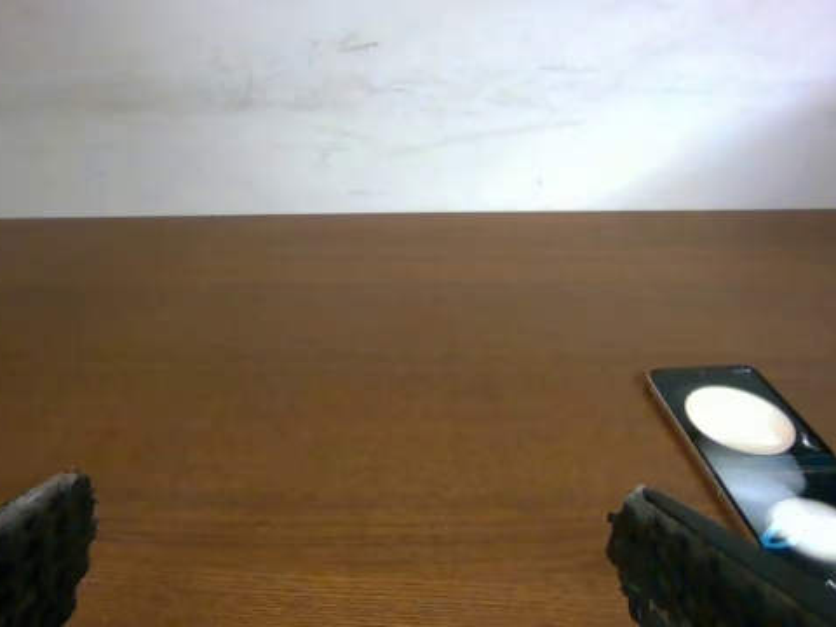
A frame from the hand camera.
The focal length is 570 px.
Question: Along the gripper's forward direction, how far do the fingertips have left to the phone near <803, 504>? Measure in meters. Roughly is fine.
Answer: 0.14m in the pointing direction.

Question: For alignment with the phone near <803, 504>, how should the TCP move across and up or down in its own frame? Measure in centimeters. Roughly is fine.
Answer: Shift 22cm to the right and 14cm down.

